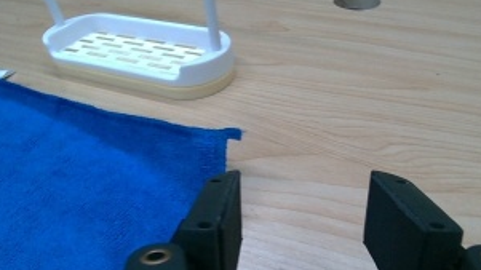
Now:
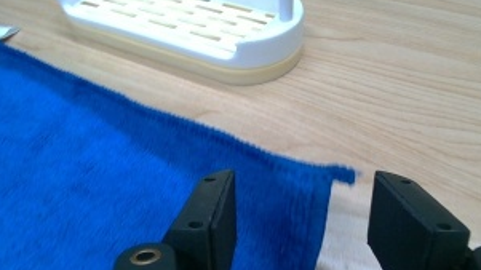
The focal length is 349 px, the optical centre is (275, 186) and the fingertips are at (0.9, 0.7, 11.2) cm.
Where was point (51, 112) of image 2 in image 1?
[39, 125]
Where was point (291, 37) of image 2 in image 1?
[222, 62]
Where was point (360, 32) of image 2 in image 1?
[280, 59]
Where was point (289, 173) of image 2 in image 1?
[200, 138]
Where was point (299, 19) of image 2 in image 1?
[227, 49]
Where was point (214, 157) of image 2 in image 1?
[157, 140]
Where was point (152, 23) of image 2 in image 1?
[119, 60]
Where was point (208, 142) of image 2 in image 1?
[152, 130]
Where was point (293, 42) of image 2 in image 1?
[224, 65]
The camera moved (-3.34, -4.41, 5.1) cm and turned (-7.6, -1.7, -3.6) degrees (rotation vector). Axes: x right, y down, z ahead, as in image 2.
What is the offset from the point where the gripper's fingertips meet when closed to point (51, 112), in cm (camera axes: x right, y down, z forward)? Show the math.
In image 1: (39, 125)
Lens distortion: small
Corrected for the turn = (39, 125) rotated by (7.6, 1.7, 3.6) degrees = (52, 63)
Shift in y = 63 - 112 = -49 px
Pixels from centre = 63 - 186 = -123 px
Depth = (focal length * move down - pixels from centre * move ahead) / shift = (349 * (-4.41) - (-123) * 5.1) / (-49) = (-1539.09 - (-627.3)) / (-49) = -911.79 / (-49) = 18.6 cm
Right of the camera ≈ -12.1 cm
Down from the camera ≈ -4.0 cm
From the fingertips = (right, down, depth) - fingertips = (-12.1, -4.0, 18.6) - (0.9, 0.7, 11.2) = (-13.0, -4.7, 7.4) cm
Would the fingertips close on that exact spot? no
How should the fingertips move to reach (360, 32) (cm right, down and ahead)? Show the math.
In image 1: (280, 59)
Lens distortion: small
Corrected for the turn = (280, 59) rotated by (7.6, 1.7, 3.6) degrees = (301, 4)
Shift in x = 301 - 360 = -59 px
Pixels from centre = 301 - 275 = 26 px
Depth = (focal length * move right - pixels from centre * move ahead) / shift = (349 * (-3.34) - 26 * 5.1) / (-59) = (-1165.66 - 132.6) / (-59) = -1298.26 / (-59) = 22.0 cm
Right of the camera = (x - centre x) * depth / focal length = (360 - 275) * 22.0 / 349 = 5.4 cm
Down from the camera = (y - centre y) * depth / focal length = (32 - 186) * 22.0 / 349 = -9.7 cm
From the fingertips = (right, down, depth) - fingertips = (5.4, -9.7, 22.0) - (0.9, 0.7, 11.2) = (4.5, -10.4, 10.8) cm
Would the fingertips close on that exact spot? no
